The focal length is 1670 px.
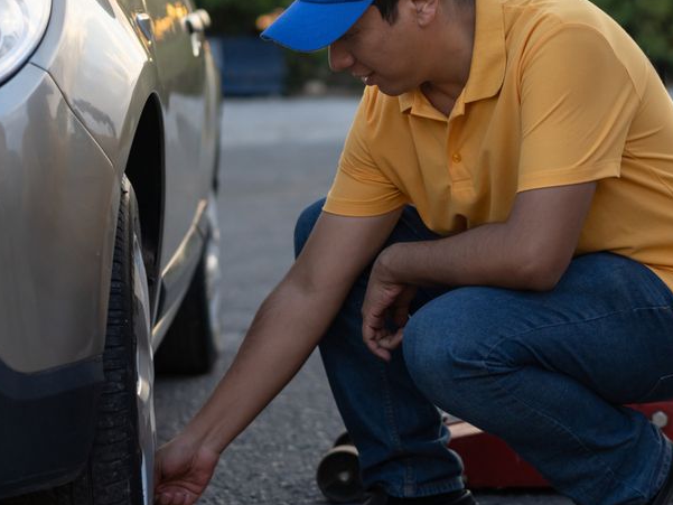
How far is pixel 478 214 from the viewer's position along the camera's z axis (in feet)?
8.89

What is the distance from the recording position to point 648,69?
2.65 m

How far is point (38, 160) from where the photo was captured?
2.05 m

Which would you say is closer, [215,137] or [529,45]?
[529,45]

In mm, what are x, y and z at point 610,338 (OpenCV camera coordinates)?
(431, 135, 2612)

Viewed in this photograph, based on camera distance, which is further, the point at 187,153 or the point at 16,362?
the point at 187,153

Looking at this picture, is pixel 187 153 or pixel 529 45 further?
pixel 187 153

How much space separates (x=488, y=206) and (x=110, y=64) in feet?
2.25

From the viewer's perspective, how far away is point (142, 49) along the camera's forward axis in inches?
104

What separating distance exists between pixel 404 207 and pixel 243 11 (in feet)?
52.5

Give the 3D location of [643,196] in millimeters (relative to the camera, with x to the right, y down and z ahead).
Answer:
(489, -89, 2646)

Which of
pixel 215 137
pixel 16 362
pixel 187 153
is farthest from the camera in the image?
pixel 215 137

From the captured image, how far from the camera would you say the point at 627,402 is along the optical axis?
2.73 meters

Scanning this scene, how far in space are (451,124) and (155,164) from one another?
552 mm

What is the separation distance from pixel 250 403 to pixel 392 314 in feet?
0.90

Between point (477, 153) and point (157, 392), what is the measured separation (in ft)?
5.82

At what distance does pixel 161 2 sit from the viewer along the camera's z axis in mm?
3215

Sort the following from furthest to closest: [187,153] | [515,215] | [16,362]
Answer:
[187,153]
[515,215]
[16,362]

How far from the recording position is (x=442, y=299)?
8.67ft

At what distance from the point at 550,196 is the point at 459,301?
0.82 feet

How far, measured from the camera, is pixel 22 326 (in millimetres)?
2059

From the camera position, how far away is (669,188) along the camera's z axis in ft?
8.69

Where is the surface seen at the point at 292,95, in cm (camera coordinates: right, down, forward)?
(-48, -174, 1846)
